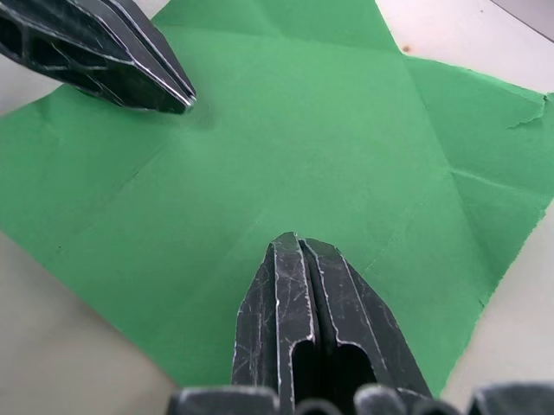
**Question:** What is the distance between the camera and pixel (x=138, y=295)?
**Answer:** Looks like 102mm.

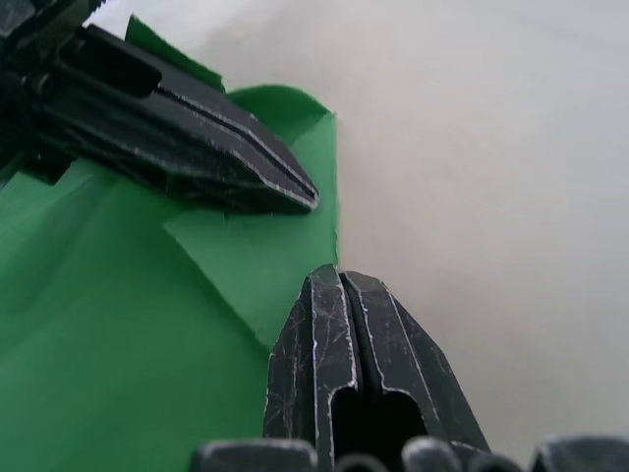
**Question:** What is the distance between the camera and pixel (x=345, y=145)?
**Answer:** Looks like 132mm.

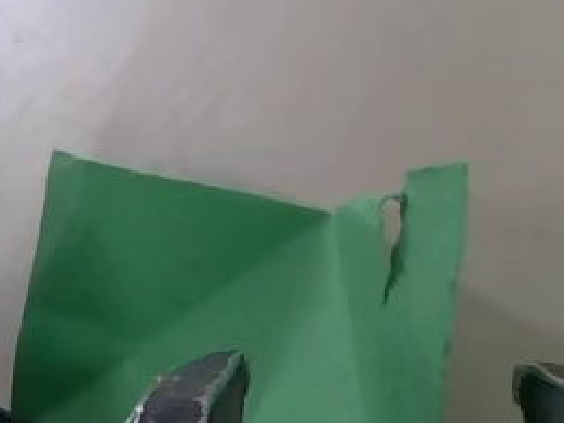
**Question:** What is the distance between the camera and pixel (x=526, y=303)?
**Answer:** Looks like 140mm.

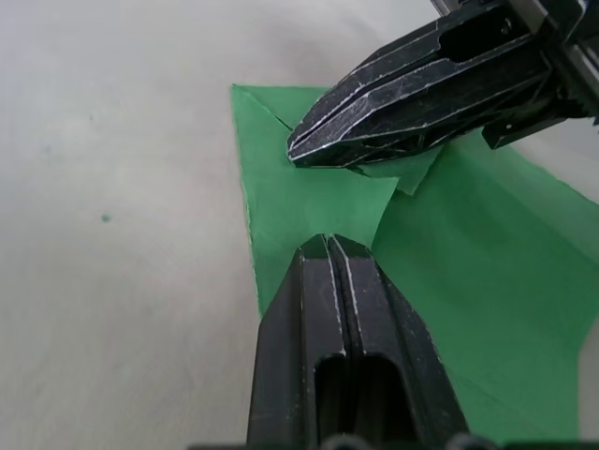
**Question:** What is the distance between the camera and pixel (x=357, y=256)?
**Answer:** Looks like 74mm.

